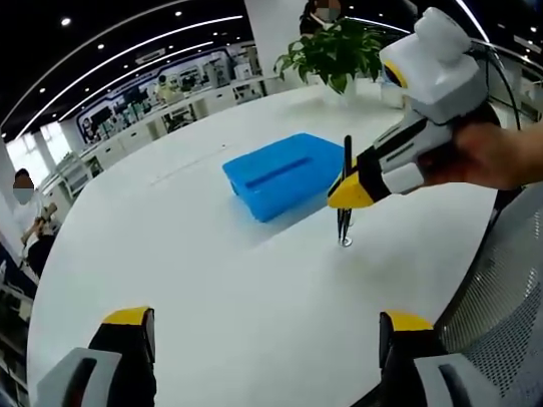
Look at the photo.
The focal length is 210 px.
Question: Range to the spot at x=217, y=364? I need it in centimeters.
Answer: 14.9 centimeters

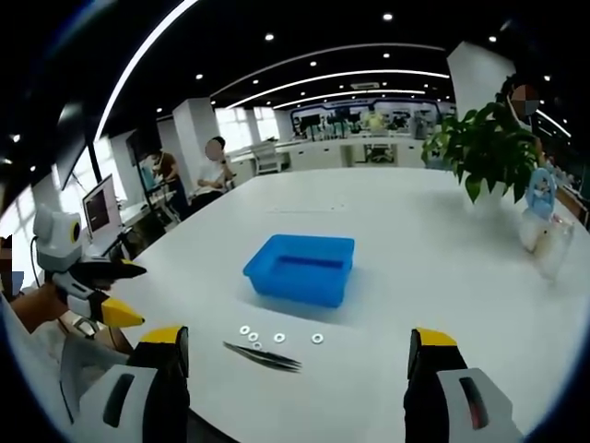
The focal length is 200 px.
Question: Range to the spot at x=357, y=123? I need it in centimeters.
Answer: 433.8 centimeters

